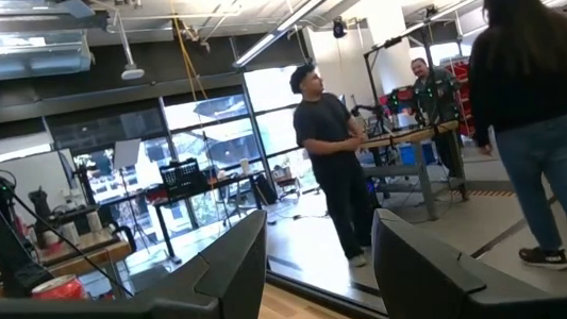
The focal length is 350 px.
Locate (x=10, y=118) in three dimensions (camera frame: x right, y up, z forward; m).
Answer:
(-3.176, 0.474, 4.098)

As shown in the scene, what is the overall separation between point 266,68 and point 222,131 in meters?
1.155

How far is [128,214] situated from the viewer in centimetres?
424.9

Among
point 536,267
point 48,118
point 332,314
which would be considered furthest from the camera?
point 48,118

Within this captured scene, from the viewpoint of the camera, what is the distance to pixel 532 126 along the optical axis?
1.500 meters

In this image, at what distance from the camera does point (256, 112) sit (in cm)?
514.9

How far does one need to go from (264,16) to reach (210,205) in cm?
255.3

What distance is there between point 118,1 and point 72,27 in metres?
0.539

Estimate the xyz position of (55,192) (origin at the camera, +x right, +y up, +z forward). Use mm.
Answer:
(-1769, -262, 2717)

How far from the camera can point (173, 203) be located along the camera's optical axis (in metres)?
4.414

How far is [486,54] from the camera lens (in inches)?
60.26

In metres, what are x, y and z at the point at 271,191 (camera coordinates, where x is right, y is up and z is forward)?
(-0.165, -0.471, 5.019)

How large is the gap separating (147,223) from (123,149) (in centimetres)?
101.4

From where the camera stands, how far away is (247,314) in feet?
0.258

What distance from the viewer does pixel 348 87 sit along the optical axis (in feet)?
16.963

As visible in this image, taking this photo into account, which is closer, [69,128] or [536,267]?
[536,267]

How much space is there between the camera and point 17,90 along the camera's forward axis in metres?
4.141

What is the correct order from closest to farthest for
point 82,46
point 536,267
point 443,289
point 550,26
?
point 443,289 < point 550,26 < point 536,267 < point 82,46

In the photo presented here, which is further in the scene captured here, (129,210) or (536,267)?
(129,210)

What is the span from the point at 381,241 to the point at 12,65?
4.907 metres

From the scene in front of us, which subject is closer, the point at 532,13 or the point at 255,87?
the point at 532,13

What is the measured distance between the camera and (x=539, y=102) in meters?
1.450

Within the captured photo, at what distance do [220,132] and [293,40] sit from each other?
1.792 metres
